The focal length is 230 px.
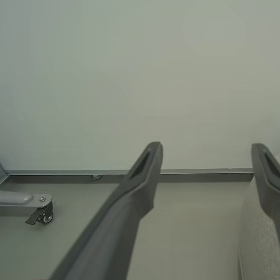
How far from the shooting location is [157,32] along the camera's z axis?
0.52 meters

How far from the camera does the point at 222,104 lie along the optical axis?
573 millimetres

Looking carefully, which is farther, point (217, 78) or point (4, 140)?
point (4, 140)

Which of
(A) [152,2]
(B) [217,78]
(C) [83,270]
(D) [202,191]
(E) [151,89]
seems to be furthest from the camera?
(D) [202,191]

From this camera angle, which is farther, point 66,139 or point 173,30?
point 66,139

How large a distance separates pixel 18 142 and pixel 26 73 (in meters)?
0.25

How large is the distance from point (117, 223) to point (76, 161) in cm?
74.9

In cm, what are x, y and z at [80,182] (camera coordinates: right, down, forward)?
(-20.6, 15.1, 88.9)

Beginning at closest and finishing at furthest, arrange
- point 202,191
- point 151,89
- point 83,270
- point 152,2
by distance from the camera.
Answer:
point 83,270
point 152,2
point 151,89
point 202,191

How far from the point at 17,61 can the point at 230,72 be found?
0.54m

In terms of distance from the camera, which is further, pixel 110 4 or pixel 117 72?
pixel 117 72

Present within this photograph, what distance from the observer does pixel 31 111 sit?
0.72m

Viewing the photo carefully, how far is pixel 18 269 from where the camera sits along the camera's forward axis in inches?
25.67

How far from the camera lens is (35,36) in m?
0.59

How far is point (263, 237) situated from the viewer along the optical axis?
0.28 metres

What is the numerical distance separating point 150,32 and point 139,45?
0.04 meters

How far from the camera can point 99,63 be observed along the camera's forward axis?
0.59 m

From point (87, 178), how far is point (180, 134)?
0.42m

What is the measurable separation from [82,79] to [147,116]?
19.2cm

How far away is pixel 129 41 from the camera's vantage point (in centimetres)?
54.3

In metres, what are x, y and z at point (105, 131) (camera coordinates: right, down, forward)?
(-0.098, -0.027, 0.705)

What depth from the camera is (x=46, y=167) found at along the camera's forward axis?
83.9 cm

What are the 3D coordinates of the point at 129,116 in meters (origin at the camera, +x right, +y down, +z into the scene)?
(-0.026, -0.065, 0.659)
